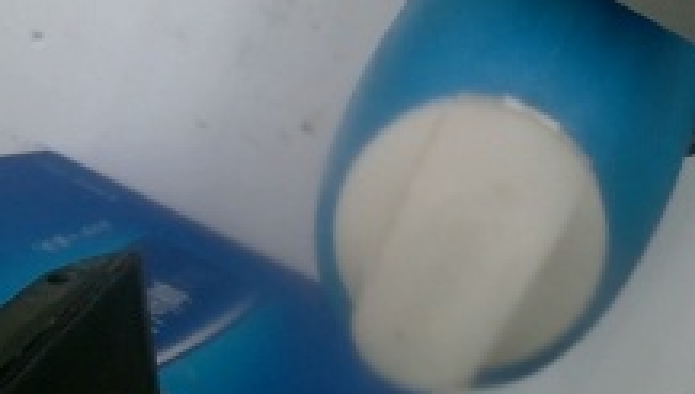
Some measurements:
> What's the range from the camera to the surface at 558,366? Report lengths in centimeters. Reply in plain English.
The surface at 558,366 lies at roughly 37.4cm from the camera.
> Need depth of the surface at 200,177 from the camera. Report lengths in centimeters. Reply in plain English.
Measured from the camera, the surface at 200,177 is 39.0cm away.
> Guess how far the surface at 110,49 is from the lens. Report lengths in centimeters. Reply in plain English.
From the lens, the surface at 110,49 is about 38.8cm away.
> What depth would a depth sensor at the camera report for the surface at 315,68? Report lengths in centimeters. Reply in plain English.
The depth of the surface at 315,68 is 36.9cm.
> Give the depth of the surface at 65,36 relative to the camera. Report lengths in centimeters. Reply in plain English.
Seen from the camera, the surface at 65,36 lies at a depth of 39.1cm.
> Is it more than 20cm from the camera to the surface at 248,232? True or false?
true
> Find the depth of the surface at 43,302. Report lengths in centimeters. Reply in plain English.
As far as I can tell, the surface at 43,302 is 8.3cm from the camera.
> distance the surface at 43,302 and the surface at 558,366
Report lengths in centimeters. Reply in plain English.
From the surface at 43,302 to the surface at 558,366 it is 33.9cm.
